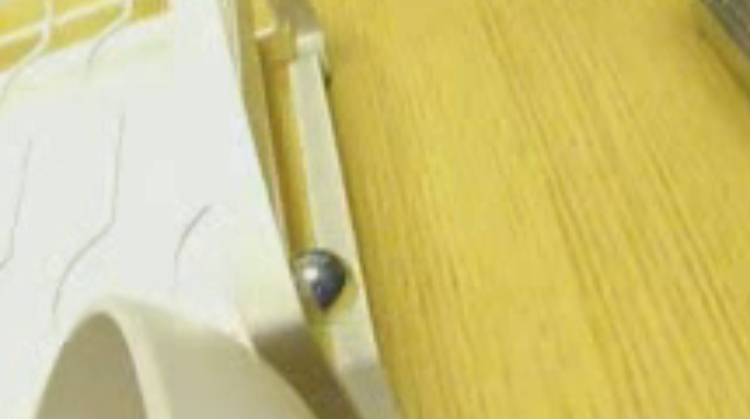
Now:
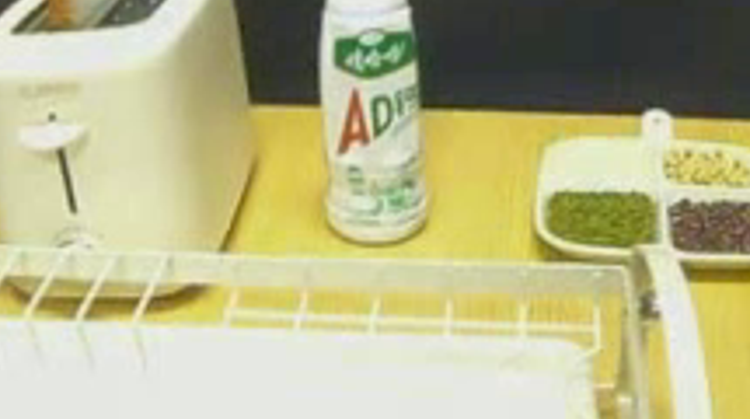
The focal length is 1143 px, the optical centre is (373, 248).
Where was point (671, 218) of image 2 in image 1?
out of view
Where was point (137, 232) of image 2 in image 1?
out of view
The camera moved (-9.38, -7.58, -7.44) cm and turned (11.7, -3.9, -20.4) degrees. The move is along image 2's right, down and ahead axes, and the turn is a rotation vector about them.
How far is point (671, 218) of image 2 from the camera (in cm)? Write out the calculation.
Same point in image 1: out of view, so can't triangulate
Depth by eye ≈ 66.6 cm
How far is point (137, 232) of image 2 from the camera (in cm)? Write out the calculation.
Same point in image 1: out of view, so can't triangulate
Depth by eye ≈ 58.6 cm
